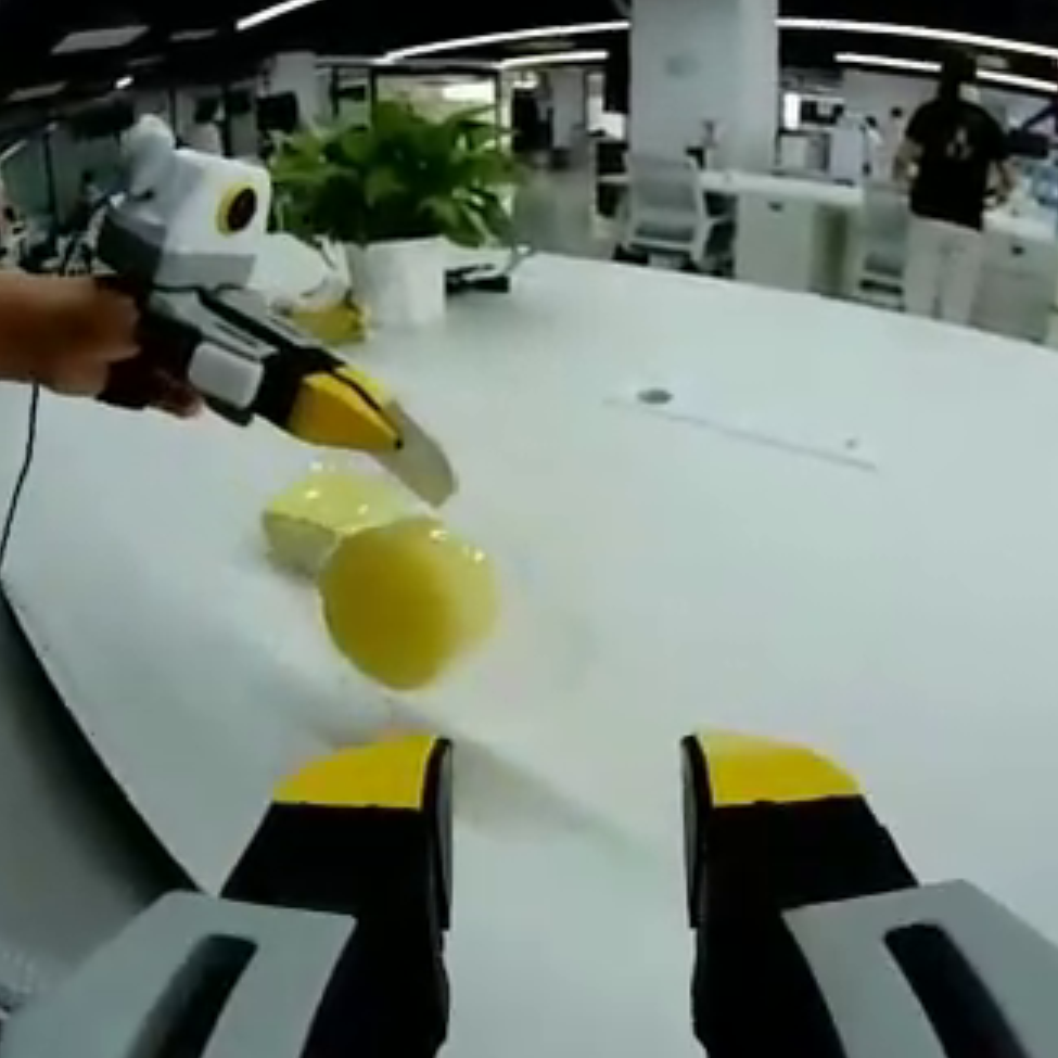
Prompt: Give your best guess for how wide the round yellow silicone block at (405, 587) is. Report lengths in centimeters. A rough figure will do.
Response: Around 7 cm

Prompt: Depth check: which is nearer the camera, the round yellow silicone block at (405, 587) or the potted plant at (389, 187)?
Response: The round yellow silicone block

